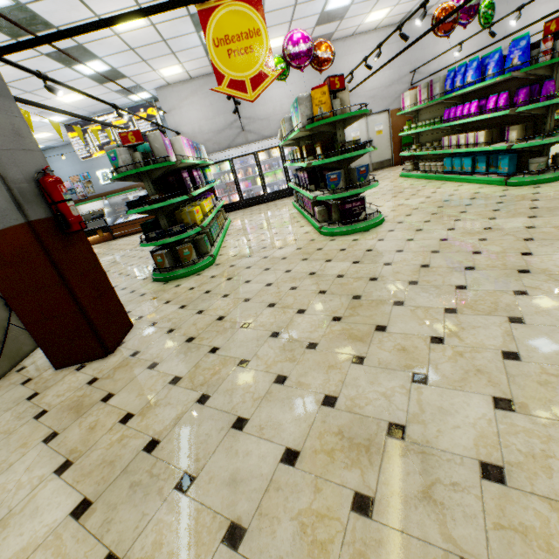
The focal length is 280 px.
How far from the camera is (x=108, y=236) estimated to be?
12.6 m

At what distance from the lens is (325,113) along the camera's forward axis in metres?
4.43

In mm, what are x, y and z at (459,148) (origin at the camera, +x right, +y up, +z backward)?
(4215, 3072, -6531)

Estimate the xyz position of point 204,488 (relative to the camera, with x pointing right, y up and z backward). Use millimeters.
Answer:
(-416, -1167, -1559)

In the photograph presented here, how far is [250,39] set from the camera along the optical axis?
2494mm

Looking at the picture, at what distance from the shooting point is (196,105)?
1094cm

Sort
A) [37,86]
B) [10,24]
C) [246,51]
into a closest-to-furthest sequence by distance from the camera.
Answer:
1. [246,51]
2. [10,24]
3. [37,86]

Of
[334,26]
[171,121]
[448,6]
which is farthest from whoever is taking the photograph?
[171,121]

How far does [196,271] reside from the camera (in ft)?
17.0

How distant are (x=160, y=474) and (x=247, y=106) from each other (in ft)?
40.7

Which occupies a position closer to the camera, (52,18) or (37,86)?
(52,18)

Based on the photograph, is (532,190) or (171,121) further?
(171,121)

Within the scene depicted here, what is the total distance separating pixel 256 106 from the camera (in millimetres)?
11117

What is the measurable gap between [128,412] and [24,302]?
1705 mm

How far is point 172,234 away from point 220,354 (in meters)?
3.06

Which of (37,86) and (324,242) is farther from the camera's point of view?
(37,86)

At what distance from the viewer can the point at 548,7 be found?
10.7 metres

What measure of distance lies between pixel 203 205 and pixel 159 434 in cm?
511

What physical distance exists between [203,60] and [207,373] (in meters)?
10.7

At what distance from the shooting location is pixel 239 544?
4.23 feet

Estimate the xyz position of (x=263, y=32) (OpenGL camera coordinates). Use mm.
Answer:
(-144, 2193, -2484)

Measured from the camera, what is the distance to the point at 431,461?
4.63 ft

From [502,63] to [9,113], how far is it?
7.81 metres
